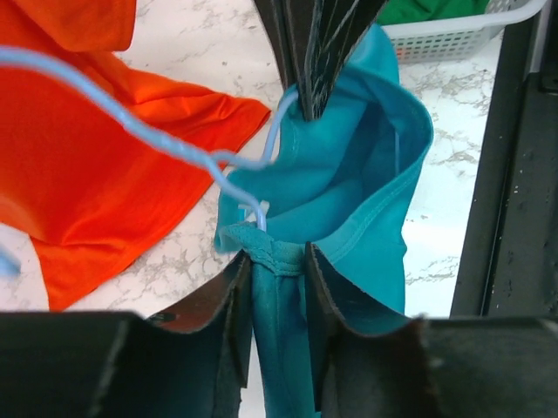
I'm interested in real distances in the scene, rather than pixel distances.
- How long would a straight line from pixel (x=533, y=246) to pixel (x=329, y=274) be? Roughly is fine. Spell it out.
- thirty-six centimetres
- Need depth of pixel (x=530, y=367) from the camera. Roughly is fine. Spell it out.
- three centimetres
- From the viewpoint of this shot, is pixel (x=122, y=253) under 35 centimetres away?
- no
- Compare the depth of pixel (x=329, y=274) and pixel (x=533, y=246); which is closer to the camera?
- pixel (x=329, y=274)
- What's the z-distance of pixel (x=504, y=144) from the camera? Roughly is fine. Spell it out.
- forty-one centimetres
